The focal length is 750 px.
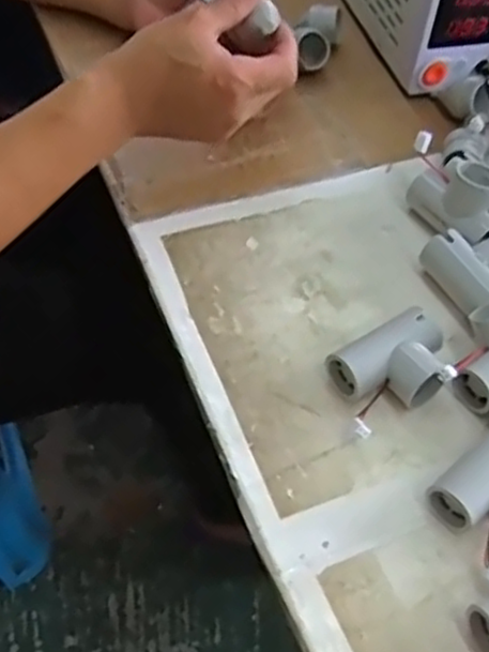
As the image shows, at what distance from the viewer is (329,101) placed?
0.677 m

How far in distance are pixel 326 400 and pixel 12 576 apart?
2.746 feet

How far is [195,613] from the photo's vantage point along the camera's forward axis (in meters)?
1.116

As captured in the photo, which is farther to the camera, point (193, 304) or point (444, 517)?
point (193, 304)

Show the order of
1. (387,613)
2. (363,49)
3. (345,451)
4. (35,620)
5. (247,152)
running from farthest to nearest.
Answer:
(35,620) > (363,49) > (247,152) > (345,451) > (387,613)

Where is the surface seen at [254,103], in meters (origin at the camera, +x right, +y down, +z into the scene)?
(0.008, -0.157, 0.554)

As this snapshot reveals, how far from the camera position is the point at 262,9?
55.9 centimetres

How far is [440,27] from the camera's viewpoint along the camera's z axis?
2.097 ft

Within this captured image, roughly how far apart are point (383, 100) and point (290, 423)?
0.343 meters

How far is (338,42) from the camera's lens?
713 mm

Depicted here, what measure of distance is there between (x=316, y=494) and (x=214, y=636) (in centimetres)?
75.1

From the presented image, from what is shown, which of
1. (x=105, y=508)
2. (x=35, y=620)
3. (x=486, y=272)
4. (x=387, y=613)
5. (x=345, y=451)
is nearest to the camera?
(x=387, y=613)

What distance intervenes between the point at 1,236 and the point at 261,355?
7.87 inches

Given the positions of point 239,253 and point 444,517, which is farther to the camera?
point 239,253

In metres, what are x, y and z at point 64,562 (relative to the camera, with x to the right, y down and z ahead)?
(-0.282, 0.372, 1.161)

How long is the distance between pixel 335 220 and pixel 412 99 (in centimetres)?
16.7

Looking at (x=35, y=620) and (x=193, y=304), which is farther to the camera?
(x=35, y=620)

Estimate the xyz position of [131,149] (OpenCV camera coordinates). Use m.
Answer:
(-0.089, -0.138, 0.613)

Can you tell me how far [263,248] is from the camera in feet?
1.865

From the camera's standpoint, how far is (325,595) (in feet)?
1.322

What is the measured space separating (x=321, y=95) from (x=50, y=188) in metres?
0.269

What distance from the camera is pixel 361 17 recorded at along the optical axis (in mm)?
755

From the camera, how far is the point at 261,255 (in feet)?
1.851
